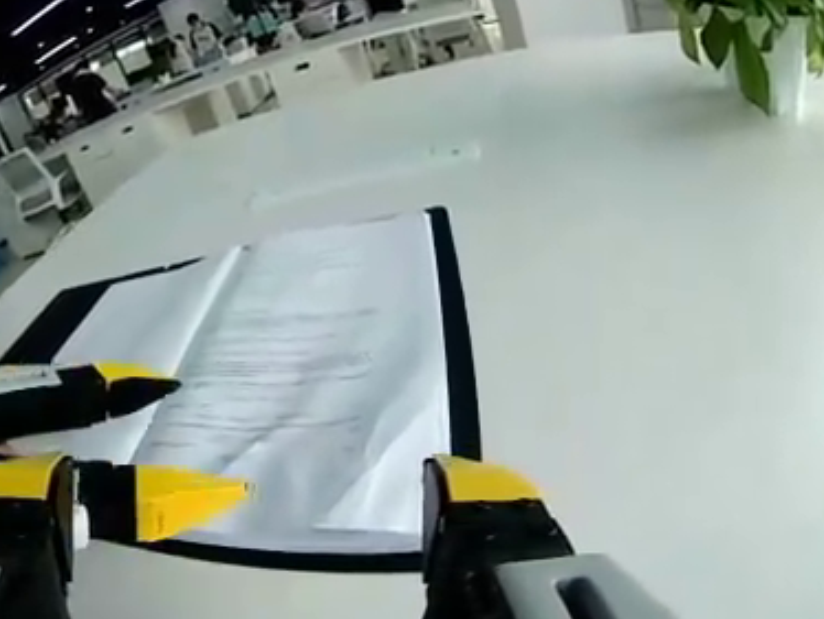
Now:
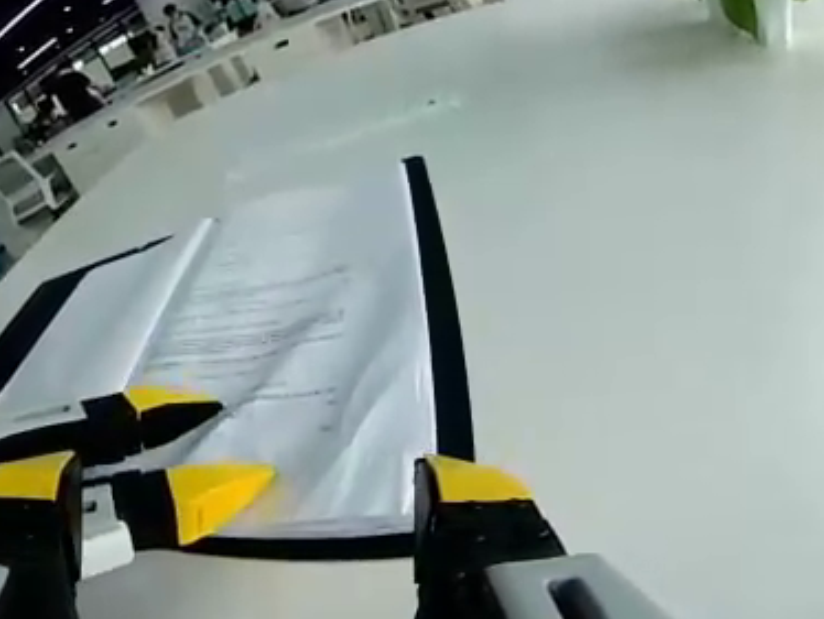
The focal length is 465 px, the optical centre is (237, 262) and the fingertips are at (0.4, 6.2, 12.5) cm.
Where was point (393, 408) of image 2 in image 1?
[412, 440]
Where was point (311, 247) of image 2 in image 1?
[339, 285]
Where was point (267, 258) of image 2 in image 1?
[296, 291]
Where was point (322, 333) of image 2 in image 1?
[350, 373]
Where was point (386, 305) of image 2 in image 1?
[409, 346]
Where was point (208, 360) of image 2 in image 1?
[237, 382]
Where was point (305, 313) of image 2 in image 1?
[332, 349]
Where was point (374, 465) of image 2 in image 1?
[394, 488]
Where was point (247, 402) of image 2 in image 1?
[277, 428]
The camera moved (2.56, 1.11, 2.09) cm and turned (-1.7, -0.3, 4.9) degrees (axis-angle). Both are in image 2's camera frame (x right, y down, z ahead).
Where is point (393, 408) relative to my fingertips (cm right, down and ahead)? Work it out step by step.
Match in image 1: (412, 440)
Lens distortion: too large to triangulate
Depth ≈ 17.5 cm
Right of the camera ≈ 6.3 cm
Down from the camera ≈ 5.9 cm
From the fingertips = (right, down, depth) - fingertips = (6.3, 5.9, 17.5) - (0.4, 6.2, 12.5) = (5.9, -0.3, 5.0) cm
Is that point where the fingertips would close? no
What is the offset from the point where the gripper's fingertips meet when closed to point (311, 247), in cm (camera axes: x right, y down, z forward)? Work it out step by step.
Match in image 1: (339, 285)
Lens distortion: small
With the camera's turn undone = (339, 285) rotated by (1.7, 0.3, -4.9) degrees = (342, 262)
Parallax in x = 342 - 311 = 31 px
Pixels from centre = 342 - 237 = 105 px
Depth = (focal length * move right - pixels from centre * move ahead) / parallax = (465 * 2.56 - 105 * 2.09) / 31 = (1190.4 - 219.45) / 31 = 970.95 / 31 = 31.3 cm
Right of the camera = (x - centre x) * depth / focal length = (311 - 237) * 31.3 / 465 = 5.0 cm
Down from the camera = (y - centre y) * depth / focal length = (247 - 262) * 31.3 / 465 = -1.0 cm
From the fingertips = (right, down, depth) - fingertips = (5.0, -1.0, 31.3) - (0.4, 6.2, 12.5) = (4.6, -7.2, 18.8) cm
Is that point where the fingertips would close? no
